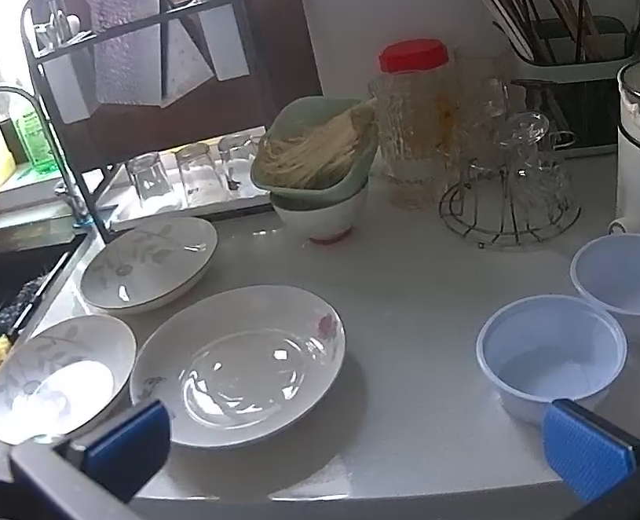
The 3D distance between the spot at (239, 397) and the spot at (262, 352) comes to 5.8 cm.
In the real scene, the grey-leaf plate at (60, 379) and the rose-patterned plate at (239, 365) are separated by 21.2 cm, point to point.
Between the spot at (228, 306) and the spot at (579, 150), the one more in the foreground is the spot at (228, 306).
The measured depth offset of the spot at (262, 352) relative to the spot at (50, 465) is 47.2 cm.
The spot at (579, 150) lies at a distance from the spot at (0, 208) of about 103.2 cm.
